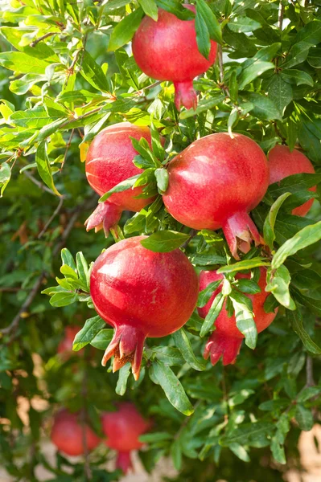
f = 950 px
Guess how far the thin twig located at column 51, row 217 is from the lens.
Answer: 110.2 centimeters
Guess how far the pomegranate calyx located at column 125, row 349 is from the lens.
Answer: 74.9 centimeters
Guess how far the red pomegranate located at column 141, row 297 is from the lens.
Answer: 73.3 centimeters
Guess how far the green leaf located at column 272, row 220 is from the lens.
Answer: 72.7 centimeters
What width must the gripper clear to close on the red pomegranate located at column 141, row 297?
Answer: 8.3 centimeters
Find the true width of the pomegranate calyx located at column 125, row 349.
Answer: 3.6 centimeters
